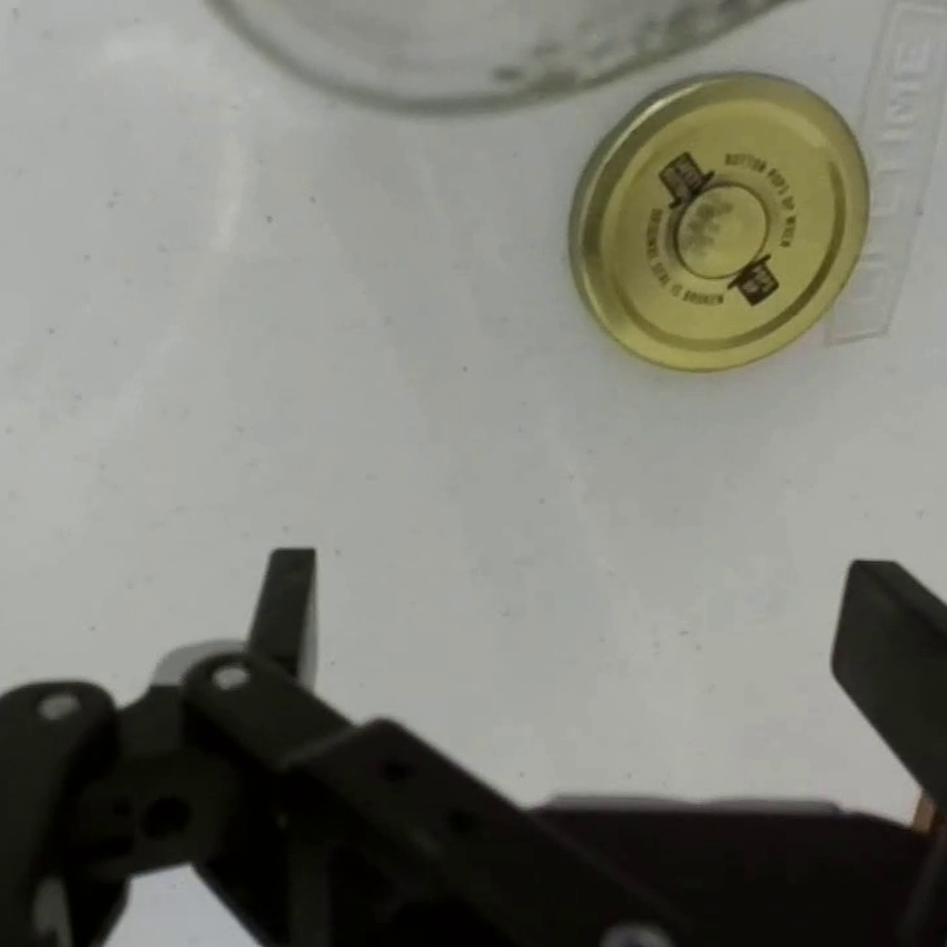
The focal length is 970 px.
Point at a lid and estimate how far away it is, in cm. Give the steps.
Location: (720, 208)
Opposite edges: (571, 222), (866, 222)
Apparent size = 866 - 571 = 295 px
Physical size ≈ 6.7 cm
Depth = focal length × physical size / apparent size = 970 × 6.7 / 295 = 22.0 cm
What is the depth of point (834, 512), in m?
0.26
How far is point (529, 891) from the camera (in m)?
0.07
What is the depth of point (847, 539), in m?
0.26
